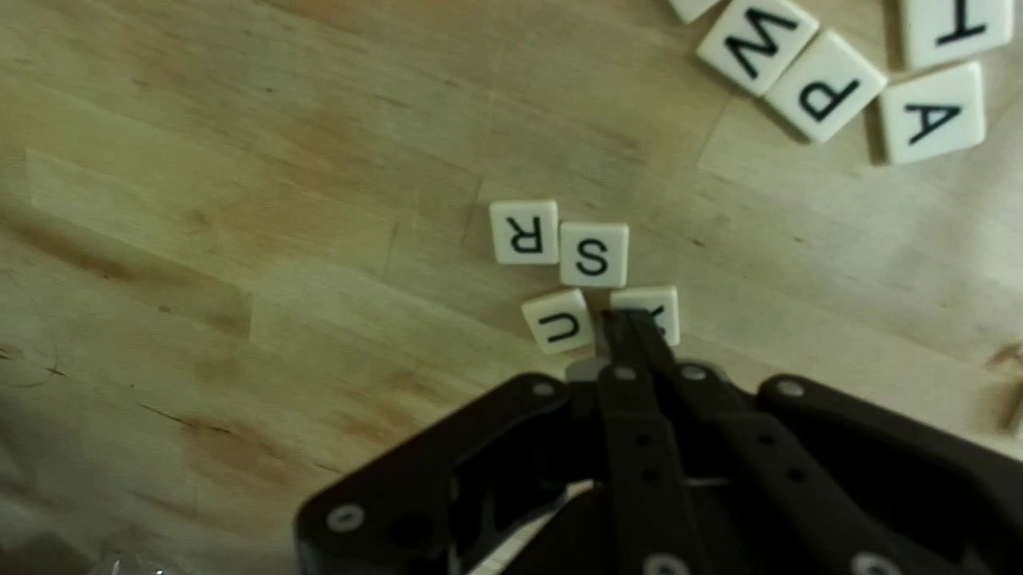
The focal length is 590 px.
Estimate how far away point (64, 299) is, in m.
0.220
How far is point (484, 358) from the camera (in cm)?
19.4
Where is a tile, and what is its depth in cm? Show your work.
Position in the image: (825, 89)
Edge pixels: (795, 60), (854, 115)
Size in the image = sqrt((854 - 795)**2 + (115 - 60)**2) = 81 px
True size ~ 1.9 cm
Depth = focal length * true size / size in the image = 590 * 1.9 / 81 = 13.8 cm
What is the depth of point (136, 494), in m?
0.273
